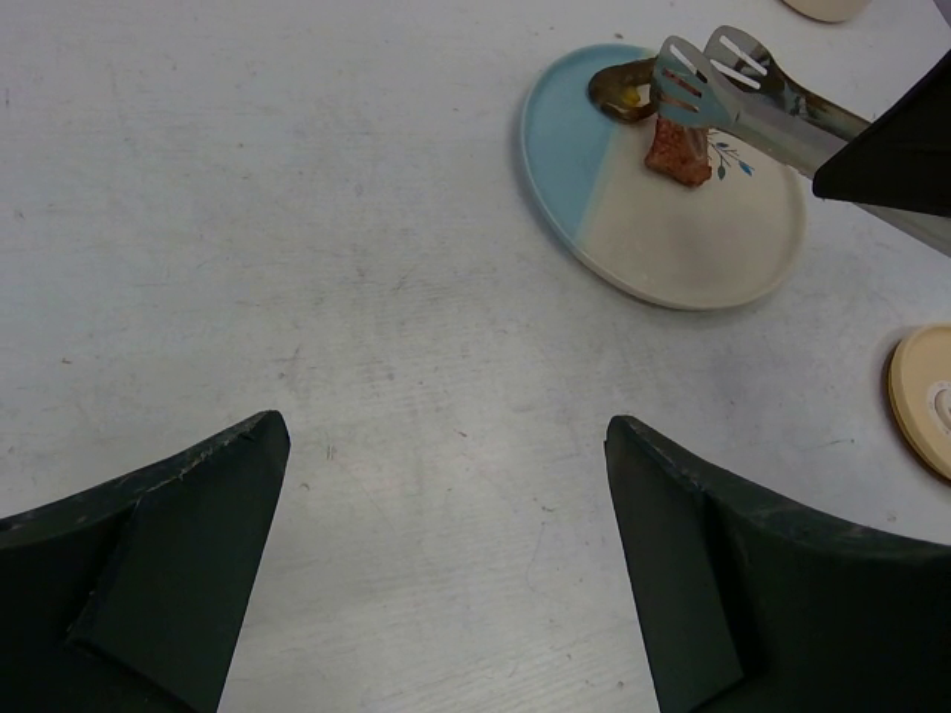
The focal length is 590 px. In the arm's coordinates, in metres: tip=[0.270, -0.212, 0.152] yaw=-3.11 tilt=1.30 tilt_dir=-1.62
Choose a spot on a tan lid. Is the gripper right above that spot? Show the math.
Tan lid: pixel (919, 375)
Spot straight below the gripper: (371, 511)
Error right in the image ≈ 0.347 m
Error up in the image ≈ 0.100 m
Image right, in the arm's axes = (cos(yaw), sin(yaw)) = (cos(-3.11), sin(-3.11)) = (-1.000, -0.032)
Image up, in the arm's axes = (-sin(yaw), cos(yaw)) = (0.032, -1.000)
Move = error right × image right + error up × image up = 0.347 × (-1.000, -0.032) + 0.100 × (0.032, -1.000) = (-0.344, -0.111) m
Goal = tip + move = (0.270, -0.212) + (-0.344, -0.111) = (-0.074, -0.323) m
Length of the move = √((-0.344)² + (-0.111)²) = 0.361 m
Lined up (within 0.02 m)? 0.361 ≥ 0.02, so no
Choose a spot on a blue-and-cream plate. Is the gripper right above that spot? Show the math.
Blue-and-cream plate: pixel (715, 245)
Spot straight below the gripper: (371, 511)
Error right in the image ≈ 0.208 m
Error up in the image ≈ 0.176 m
Image right, in the arm's axes = (cos(yaw), sin(yaw)) = (cos(-3.11), sin(-3.11)) = (-1.000, -0.032)
Image up, in the arm's axes = (-sin(yaw), cos(yaw)) = (0.032, -1.000)
Move = error right × image right + error up × image up = 0.208 × (-1.000, -0.032) + 0.176 × (0.032, -1.000) = (-0.202, -0.183) m
Goal = tip + move = (0.270, -0.212) + (-0.202, -0.183) = (0.068, -0.395) m
Length of the move = √((-0.202)² + (-0.183)²) = 0.273 m
Lined up (within 0.02 m)? 0.273 ≥ 0.02, so no
